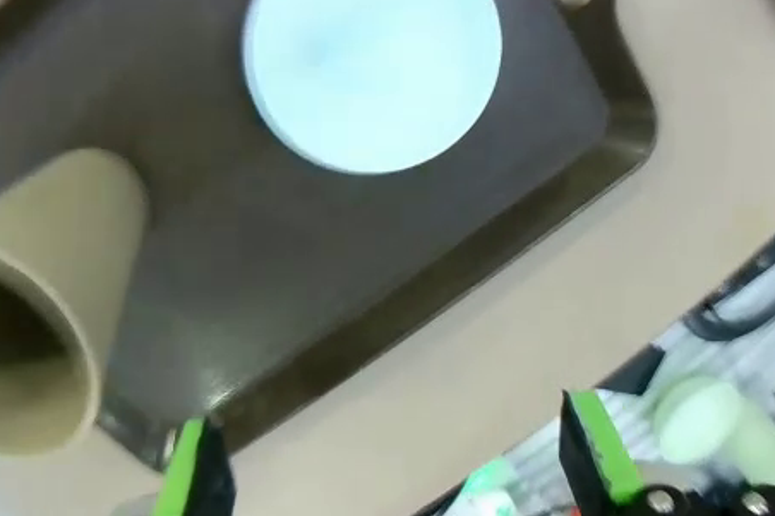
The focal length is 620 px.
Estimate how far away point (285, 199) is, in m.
0.335
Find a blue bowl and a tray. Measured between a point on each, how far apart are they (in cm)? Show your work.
Blue bowl: pixel (371, 43), depth: about 26.7 cm
Tray: pixel (477, 223), depth: about 37.4 cm
Gap in the image plane: about 9.6 cm
Depth gap = 37.4 - 26.7 = 10.7 cm
Straight-line distance = sqrt(gap in the image plane^2 + depth gap^2) = sqrt(9.6^2 + 10.7^2) = 14.4 cm
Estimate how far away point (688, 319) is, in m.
0.642
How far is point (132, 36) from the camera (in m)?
0.281
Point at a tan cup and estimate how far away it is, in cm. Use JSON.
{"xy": [19, 307], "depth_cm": 24.1}
